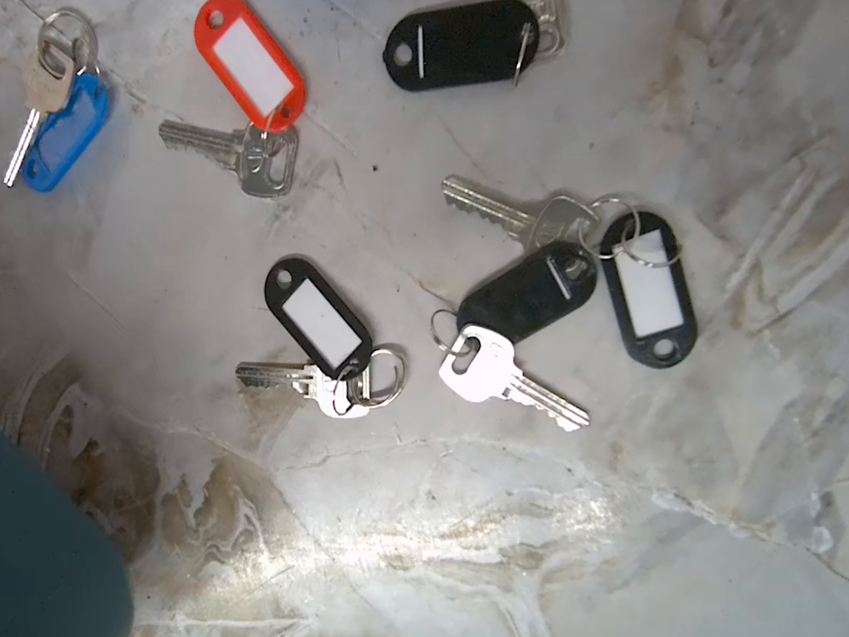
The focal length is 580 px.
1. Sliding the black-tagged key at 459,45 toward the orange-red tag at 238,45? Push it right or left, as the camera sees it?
left
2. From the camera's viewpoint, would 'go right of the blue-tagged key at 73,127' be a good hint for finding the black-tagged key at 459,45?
yes
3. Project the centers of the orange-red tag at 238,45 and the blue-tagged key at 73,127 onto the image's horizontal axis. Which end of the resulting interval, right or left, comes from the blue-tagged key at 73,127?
left
